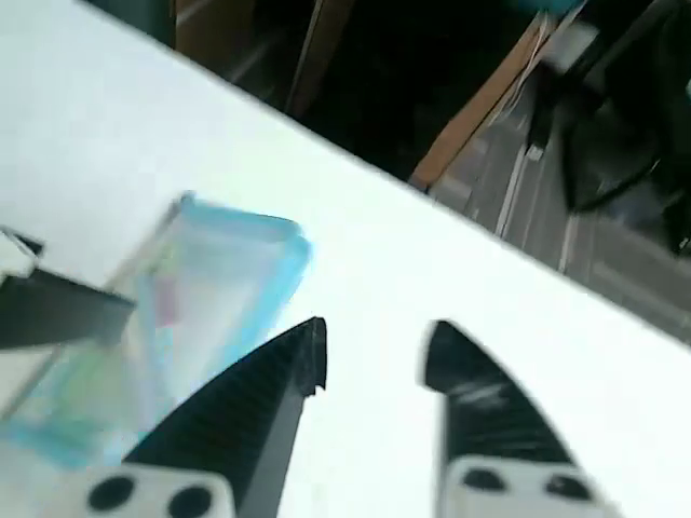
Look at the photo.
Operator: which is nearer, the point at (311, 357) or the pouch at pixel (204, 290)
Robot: the point at (311, 357)
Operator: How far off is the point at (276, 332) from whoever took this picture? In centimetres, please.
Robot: 40.1 cm
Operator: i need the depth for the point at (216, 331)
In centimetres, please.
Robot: 38.4 cm
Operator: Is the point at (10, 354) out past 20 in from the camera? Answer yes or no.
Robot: no
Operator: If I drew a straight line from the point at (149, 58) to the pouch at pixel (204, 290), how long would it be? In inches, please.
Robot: 10.6 in
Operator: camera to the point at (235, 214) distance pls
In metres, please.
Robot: 0.437 m
